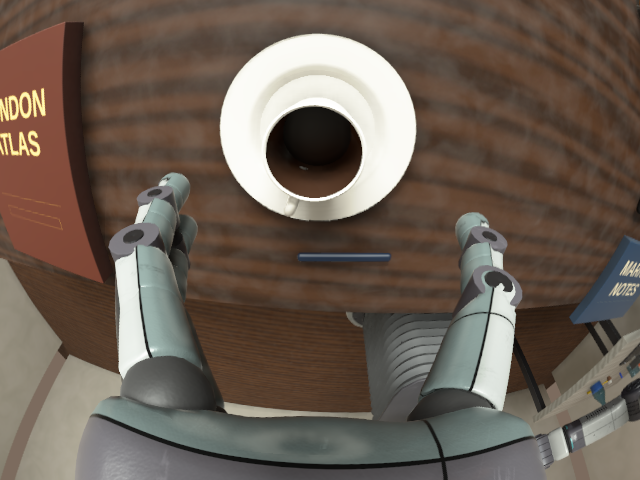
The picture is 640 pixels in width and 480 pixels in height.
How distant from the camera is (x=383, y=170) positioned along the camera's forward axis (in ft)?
1.043

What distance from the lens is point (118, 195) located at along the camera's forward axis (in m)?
0.353

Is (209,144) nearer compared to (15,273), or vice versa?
(209,144)

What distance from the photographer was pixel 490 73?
24.7 centimetres

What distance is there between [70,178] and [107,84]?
0.154 meters

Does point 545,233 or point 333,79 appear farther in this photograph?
point 545,233

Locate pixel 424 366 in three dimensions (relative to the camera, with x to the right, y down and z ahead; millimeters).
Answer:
(271, 328, 625)

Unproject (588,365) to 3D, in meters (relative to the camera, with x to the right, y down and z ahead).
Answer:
(3.087, 1.443, 1.818)

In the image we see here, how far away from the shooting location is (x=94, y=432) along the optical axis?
0.072ft

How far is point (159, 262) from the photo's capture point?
0.210 ft

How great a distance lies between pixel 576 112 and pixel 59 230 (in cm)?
89.1

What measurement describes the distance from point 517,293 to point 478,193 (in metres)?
0.324

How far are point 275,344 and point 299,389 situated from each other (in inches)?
30.02

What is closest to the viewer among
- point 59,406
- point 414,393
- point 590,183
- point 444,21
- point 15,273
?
point 444,21

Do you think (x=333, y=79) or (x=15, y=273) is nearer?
(x=333, y=79)

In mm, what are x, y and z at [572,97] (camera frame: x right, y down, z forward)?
(370, -209, 239)

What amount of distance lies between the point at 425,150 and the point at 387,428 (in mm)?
335

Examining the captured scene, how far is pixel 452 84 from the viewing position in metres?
0.262

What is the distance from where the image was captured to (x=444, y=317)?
2.551 feet

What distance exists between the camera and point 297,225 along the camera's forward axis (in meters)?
0.380

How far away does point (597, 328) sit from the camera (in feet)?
5.982

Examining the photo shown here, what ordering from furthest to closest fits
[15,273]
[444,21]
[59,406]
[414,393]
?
[59,406] > [15,273] > [414,393] > [444,21]

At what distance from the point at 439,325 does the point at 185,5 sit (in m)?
0.921
